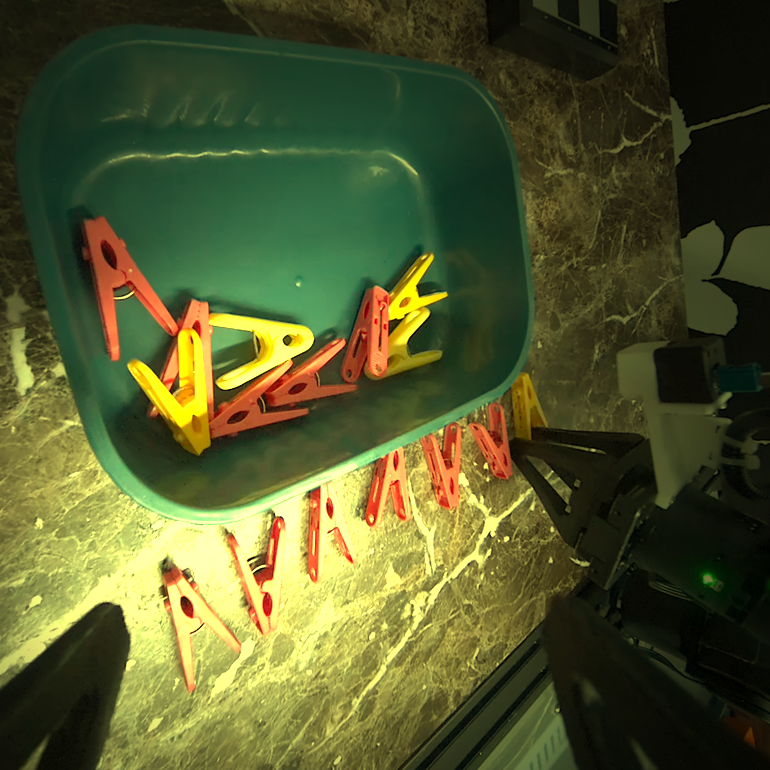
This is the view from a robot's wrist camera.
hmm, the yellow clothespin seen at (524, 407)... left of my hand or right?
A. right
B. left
A. right
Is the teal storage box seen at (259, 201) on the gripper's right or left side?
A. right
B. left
B. left
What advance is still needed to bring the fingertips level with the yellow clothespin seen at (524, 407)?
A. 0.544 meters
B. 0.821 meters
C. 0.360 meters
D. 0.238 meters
D. 0.238 meters
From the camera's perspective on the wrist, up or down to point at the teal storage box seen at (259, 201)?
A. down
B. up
B. up
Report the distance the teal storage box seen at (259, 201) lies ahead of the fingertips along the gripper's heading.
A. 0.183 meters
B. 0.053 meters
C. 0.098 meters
A. 0.183 meters
